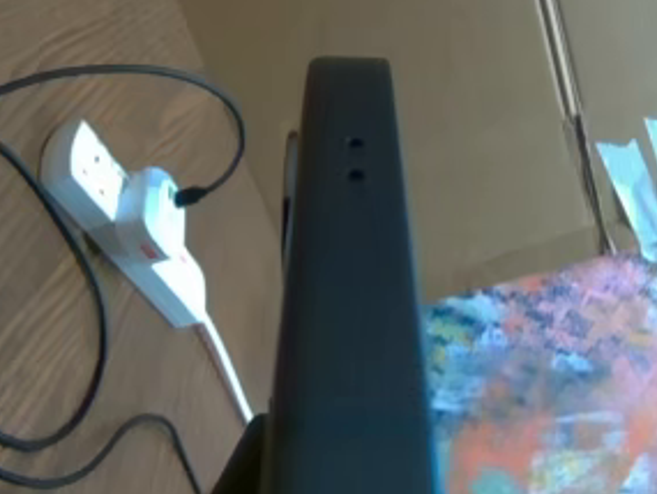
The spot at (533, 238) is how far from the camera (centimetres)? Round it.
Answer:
roughly 107 centimeters
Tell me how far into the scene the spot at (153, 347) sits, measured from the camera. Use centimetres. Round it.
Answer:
roughly 60 centimeters
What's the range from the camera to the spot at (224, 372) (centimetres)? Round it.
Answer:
roughly 72 centimeters
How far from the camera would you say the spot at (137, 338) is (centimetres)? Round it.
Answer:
roughly 58 centimeters
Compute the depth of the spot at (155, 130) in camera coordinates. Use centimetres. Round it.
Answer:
roughly 73 centimeters
